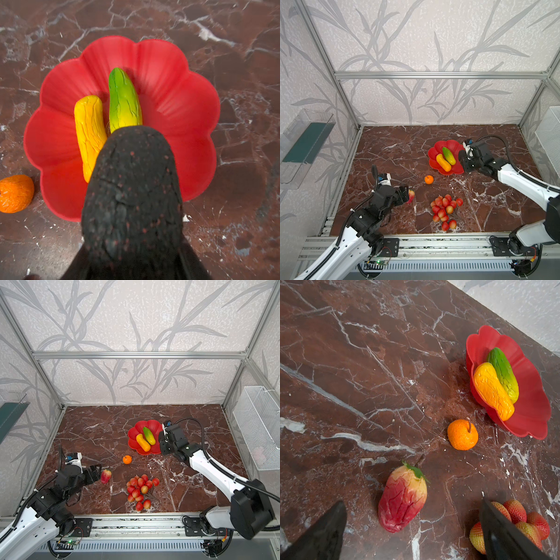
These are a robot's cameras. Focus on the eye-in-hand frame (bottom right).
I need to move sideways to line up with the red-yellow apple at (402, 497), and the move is 0.9 cm left.
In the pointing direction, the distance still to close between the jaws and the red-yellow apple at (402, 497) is 5.5 cm.
